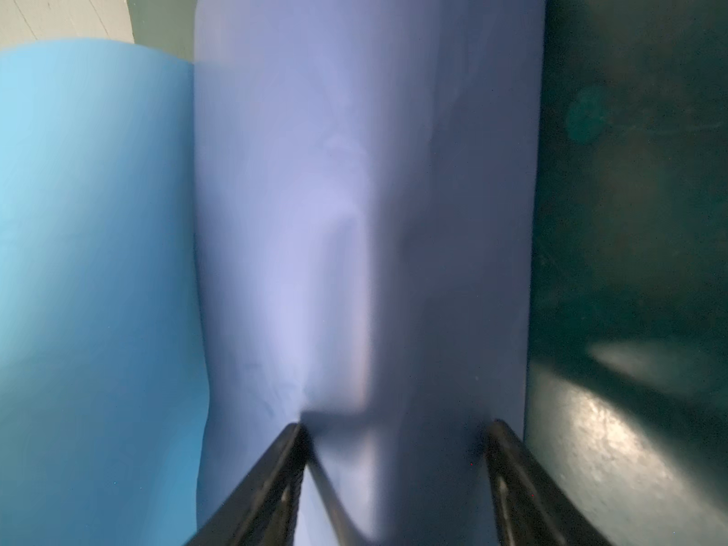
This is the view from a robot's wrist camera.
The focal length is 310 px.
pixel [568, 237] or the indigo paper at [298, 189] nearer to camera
The indigo paper at [298, 189] is closer.
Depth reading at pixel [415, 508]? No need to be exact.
8 cm from the camera.
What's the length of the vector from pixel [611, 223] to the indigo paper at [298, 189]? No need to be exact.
Close to 9 cm.
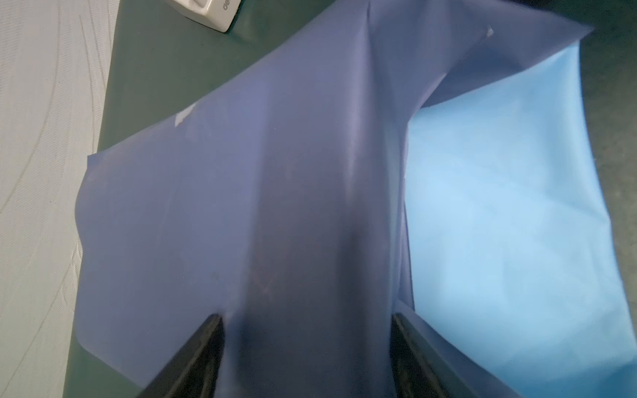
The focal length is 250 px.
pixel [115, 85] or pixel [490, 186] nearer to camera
Pixel [490, 186] is closer.
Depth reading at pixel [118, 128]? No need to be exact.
34 cm from the camera.
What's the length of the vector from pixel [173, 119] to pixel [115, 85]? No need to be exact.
Close to 36 cm.
